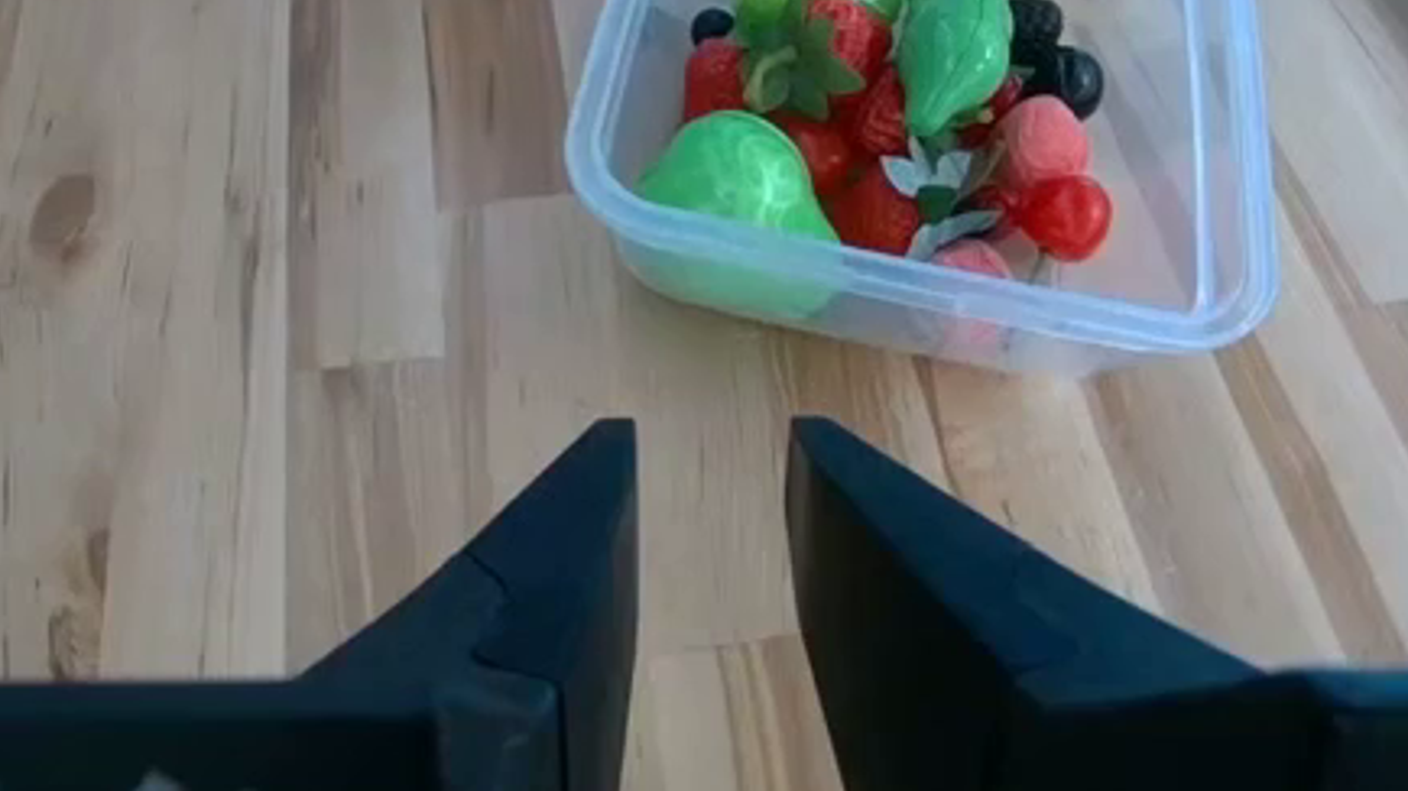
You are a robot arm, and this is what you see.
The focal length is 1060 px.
The true width of the red berry near 1065,209 is 0.025 metres.
